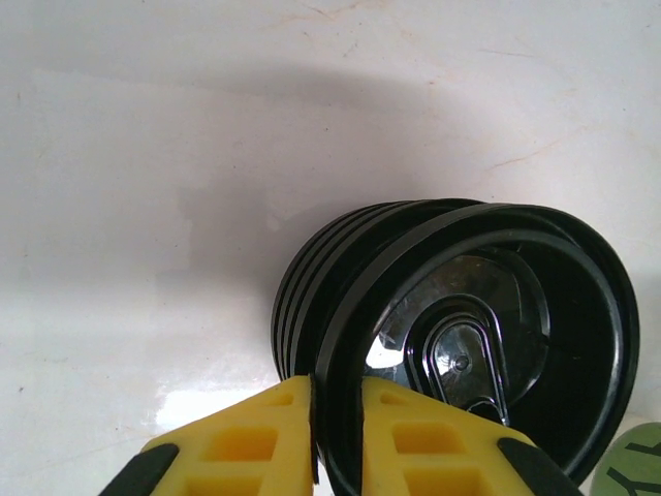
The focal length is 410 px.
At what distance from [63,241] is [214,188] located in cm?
5.3

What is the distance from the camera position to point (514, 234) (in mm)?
92

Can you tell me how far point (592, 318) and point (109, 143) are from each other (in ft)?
0.520

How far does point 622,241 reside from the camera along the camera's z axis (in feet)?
0.646

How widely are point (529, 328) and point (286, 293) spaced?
3.04 inches

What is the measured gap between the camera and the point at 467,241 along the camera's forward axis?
0.284 feet

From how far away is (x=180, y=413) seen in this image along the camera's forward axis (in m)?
0.151

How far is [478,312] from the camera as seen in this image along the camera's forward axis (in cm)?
12.1

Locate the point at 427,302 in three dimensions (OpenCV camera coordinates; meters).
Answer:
(0.028, 0.016, 0.120)

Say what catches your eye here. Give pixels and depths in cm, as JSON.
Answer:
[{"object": "top lid", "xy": [486, 342], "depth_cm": 12.1}]

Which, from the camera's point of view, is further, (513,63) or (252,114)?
(513,63)

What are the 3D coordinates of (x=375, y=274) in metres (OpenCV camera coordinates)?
(0.009, 0.006, 0.086)

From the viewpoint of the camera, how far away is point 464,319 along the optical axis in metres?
0.119

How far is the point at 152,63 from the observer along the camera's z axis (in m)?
0.138

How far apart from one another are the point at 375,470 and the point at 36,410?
0.138m

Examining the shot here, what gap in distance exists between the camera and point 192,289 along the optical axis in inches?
5.82

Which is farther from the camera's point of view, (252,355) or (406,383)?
(252,355)

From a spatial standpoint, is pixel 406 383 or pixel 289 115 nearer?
pixel 406 383
